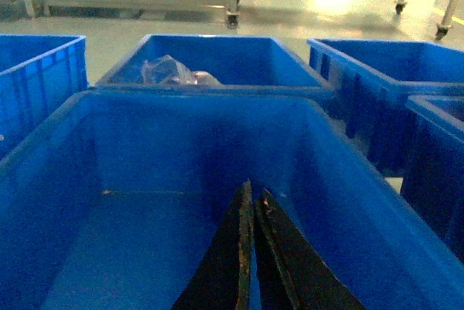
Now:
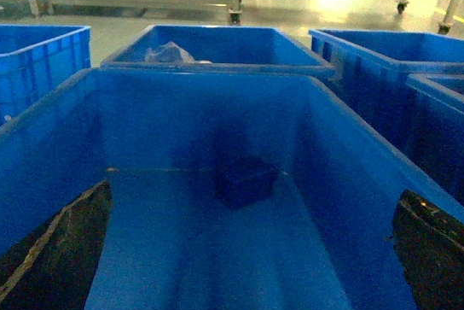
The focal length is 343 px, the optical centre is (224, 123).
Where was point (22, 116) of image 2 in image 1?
[11, 157]
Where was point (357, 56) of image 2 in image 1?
[356, 73]
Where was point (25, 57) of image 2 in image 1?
[18, 75]
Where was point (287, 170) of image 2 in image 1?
[286, 192]
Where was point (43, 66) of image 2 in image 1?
[37, 81]
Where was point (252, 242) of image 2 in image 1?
hidden
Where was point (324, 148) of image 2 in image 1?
[322, 178]
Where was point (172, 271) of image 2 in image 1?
[168, 306]
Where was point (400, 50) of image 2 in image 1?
[399, 61]
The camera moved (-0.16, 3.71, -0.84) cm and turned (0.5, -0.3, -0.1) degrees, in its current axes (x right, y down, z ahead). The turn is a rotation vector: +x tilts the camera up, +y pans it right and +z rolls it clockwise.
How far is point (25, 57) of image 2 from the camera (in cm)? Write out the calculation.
Same point in image 1: (18, 75)
Lens distortion: small
With the camera's turn undone = (18, 75) rotated by (-0.5, 0.3, 0.1) degrees = (21, 78)
Parallax in y = 78 - 57 = 21 px
Pixels from centre = 78 - 123 = -45 px
Depth = (focal length * move down - pixels from centre * move ahead) / parallax = (343 * 3.71 - (-45) * (-0.84)) / 21 = (1272.53 - 37.8) / 21 = 1234.73 / 21 = 58.8 cm
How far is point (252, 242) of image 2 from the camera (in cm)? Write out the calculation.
Same point in image 1: hidden, so can't triangulate
Estimated depth ≈ 39.6 cm
